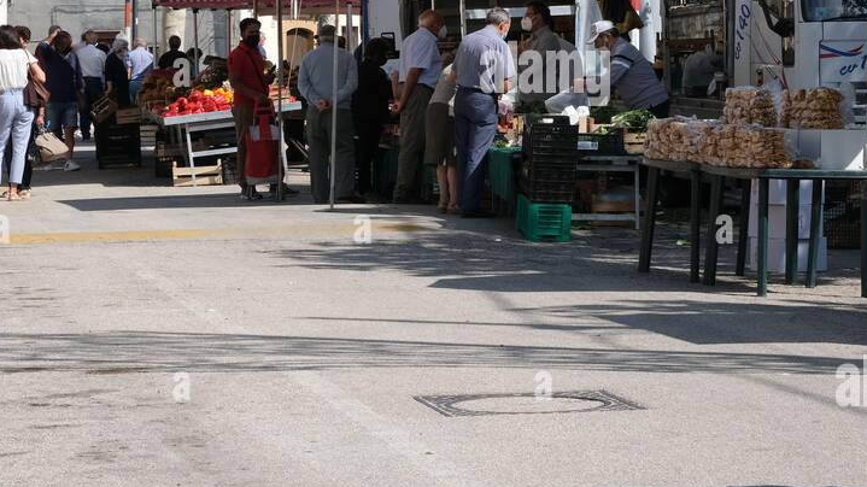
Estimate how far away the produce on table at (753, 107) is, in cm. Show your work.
Edge pixels: (722, 108), (778, 108)
Physical size ≈ 38.2 cm
Apparent size = 778 - 722 = 56 px
Focal length ≈ 2070 px
Depth = focal length × physical size / apparent size = 2070 × 38.2 / 56 = 1412.0 cm
